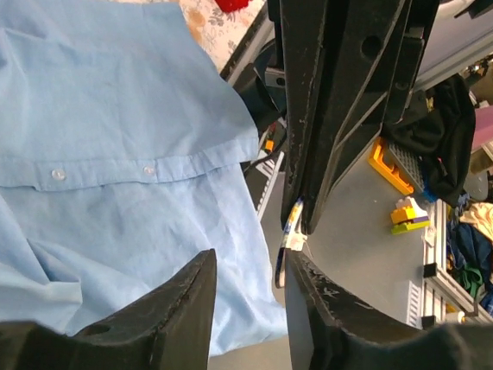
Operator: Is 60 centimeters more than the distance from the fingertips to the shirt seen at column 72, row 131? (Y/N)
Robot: Y
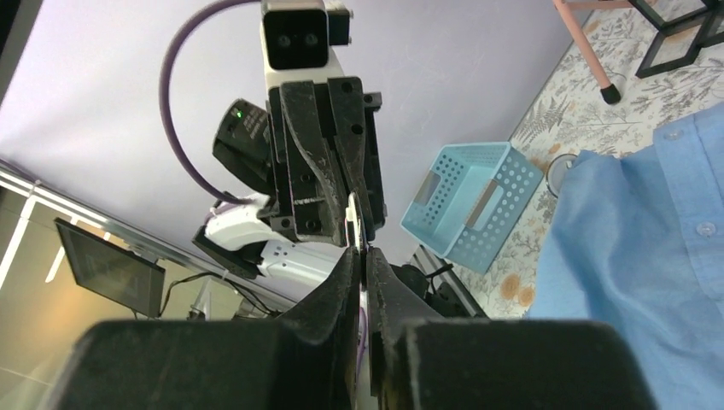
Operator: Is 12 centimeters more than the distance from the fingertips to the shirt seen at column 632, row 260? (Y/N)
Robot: N
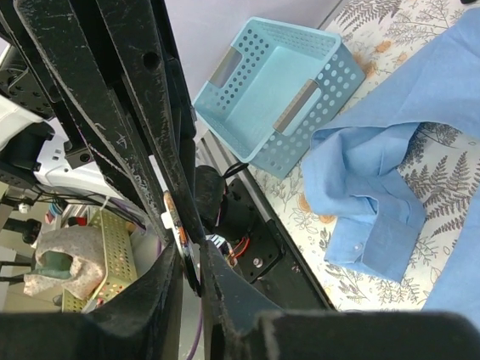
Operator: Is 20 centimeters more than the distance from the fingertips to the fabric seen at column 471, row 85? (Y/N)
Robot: N
